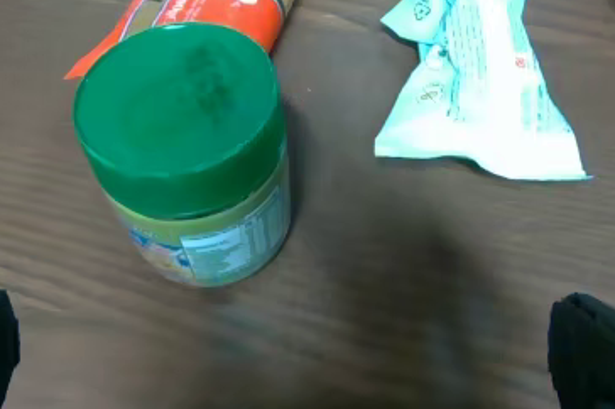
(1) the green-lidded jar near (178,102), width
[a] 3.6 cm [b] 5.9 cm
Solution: b
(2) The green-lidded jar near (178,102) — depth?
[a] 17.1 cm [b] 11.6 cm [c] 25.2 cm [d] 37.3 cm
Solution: a
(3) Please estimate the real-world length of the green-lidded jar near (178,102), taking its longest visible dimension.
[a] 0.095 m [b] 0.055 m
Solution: a
